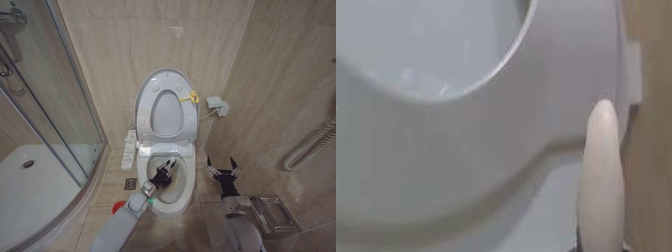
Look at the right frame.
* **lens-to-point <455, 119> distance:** 31.0cm.
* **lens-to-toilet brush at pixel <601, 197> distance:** 17.7cm.
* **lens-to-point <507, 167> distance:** 34.1cm.
